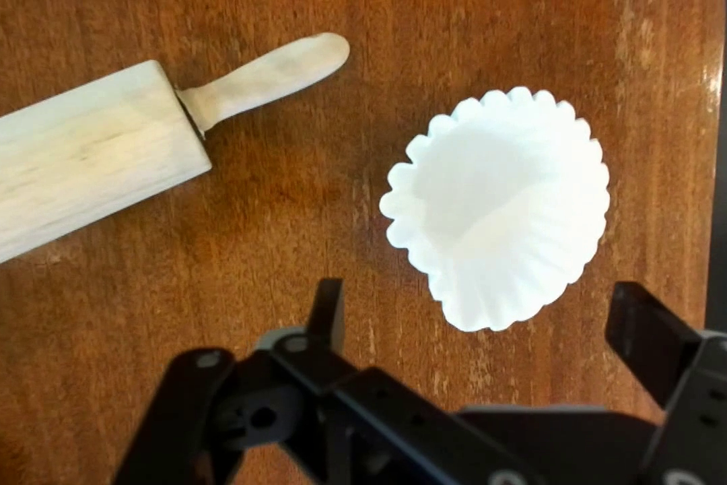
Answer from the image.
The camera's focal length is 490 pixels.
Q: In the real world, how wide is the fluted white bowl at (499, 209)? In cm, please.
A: Approx. 13.5 cm
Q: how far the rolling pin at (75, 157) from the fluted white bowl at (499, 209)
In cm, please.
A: Approx. 24.3 cm
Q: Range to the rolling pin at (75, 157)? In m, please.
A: Approx. 0.210 m
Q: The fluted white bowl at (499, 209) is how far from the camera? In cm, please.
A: Approx. 33.3 cm
